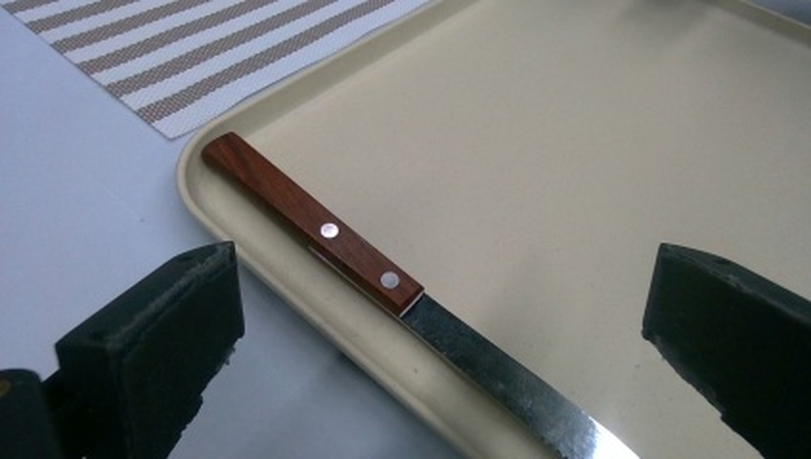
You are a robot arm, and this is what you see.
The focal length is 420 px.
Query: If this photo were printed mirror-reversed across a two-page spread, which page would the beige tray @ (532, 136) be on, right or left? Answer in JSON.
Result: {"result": "left"}
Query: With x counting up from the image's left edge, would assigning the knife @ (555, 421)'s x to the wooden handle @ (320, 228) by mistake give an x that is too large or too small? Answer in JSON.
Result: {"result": "too large"}
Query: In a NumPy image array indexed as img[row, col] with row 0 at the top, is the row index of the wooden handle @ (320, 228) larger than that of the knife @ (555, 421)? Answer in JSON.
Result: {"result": "no"}
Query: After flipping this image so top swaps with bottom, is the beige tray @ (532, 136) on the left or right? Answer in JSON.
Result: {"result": "right"}
